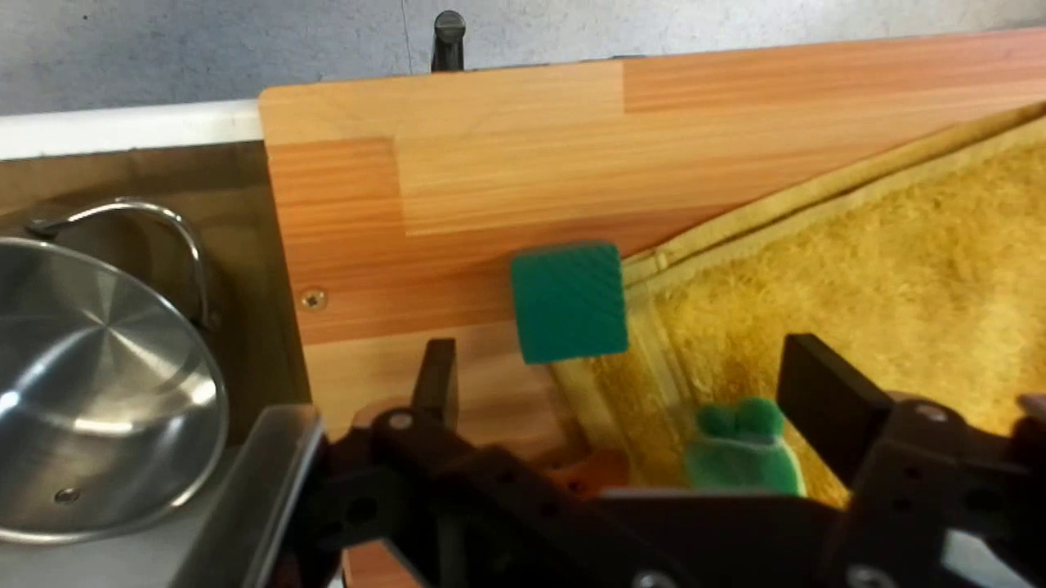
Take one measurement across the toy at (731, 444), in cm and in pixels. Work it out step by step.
Physical size ≈ 2.9 cm
Edge pixels: (690, 443), (789, 447)
Size in the image = √((789 - 690)² + (447 - 443)²) = 99 px
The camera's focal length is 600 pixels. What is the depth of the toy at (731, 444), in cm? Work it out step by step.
Depth = focal length · physical size / size in the image = 600 · 2.9 / 99 = 17.6 cm
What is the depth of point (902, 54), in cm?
18.7
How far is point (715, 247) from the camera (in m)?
0.19
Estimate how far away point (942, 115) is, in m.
0.19
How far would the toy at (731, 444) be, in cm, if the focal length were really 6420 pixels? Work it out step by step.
Depth = focal length · physical size / size in the image = 6420 · 2.9 / 99 = 188.1 cm
